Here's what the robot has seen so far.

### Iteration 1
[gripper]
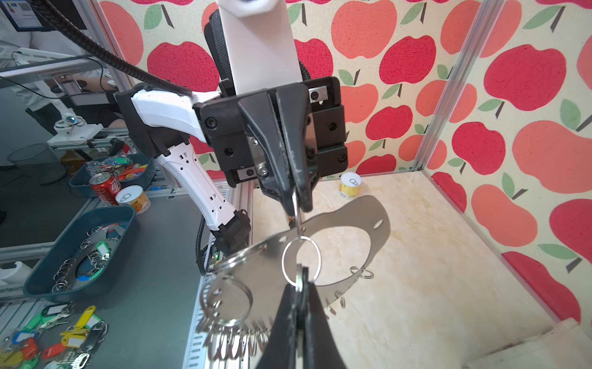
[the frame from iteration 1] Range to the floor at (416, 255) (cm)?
60.1 cm
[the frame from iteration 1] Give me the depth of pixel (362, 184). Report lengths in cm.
81.6 cm

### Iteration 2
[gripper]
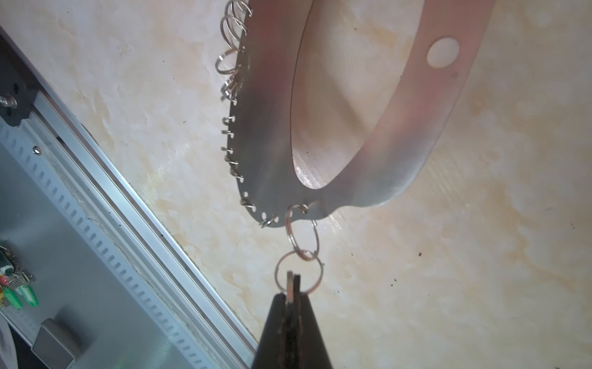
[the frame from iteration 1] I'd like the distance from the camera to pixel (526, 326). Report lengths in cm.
47.3 cm
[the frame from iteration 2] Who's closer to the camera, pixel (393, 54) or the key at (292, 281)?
the key at (292, 281)
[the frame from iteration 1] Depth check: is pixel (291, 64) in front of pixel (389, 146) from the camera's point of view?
yes
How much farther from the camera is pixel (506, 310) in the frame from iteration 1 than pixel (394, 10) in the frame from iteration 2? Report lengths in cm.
37.7 cm
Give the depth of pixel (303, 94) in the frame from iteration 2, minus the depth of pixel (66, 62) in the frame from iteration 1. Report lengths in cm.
-45.6 cm
